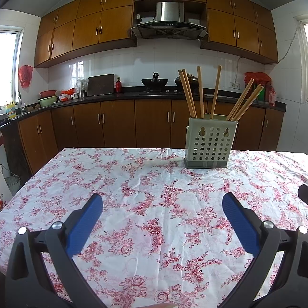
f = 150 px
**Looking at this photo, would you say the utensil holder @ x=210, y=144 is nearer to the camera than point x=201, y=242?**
no

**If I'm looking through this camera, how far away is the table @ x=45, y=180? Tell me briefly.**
Approximately 32.1 centimeters.

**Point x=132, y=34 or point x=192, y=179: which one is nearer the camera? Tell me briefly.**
The nearer one is point x=192, y=179.

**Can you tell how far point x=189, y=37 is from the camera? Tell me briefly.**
141.0 centimeters, roughly.

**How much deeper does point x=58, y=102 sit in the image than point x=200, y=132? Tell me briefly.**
The gap is 125.5 centimeters.

